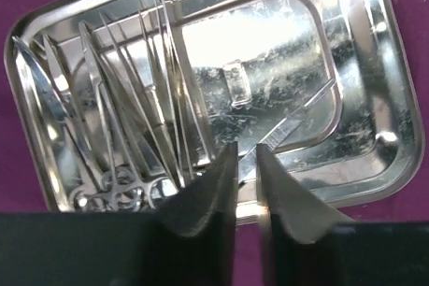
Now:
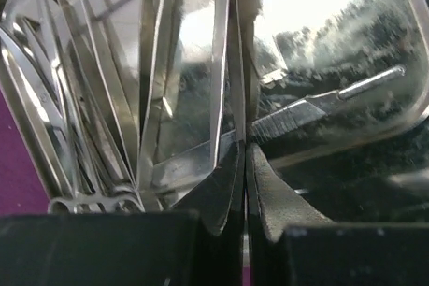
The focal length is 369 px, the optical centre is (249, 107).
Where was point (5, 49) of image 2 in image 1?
[19, 59]
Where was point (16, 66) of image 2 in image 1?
[27, 73]
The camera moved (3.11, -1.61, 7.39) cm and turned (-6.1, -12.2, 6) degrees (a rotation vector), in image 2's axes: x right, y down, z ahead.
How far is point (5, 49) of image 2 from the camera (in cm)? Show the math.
Match in image 1: (19, 59)
Lens distortion: too large to triangulate
Estimated depth: about 20.5 cm
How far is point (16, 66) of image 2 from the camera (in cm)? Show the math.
Match in image 1: (27, 73)
Lens distortion: small
Without the rotation = (27, 73) rotated by (6.1, 12.2, -6) degrees = (117, 56)
Disparity in x = 117 - 16 = 101 px
Pixels from centre = 117 - 249 = -132 px
Depth = (focal length * move right - pixels from centre * move ahead) / disparity = (369 * 3.11 - (-132) * 7.39) / 101 = (1147.59 - (-975.48)) / 101 = 2123.07 / 101 = 21.0 cm
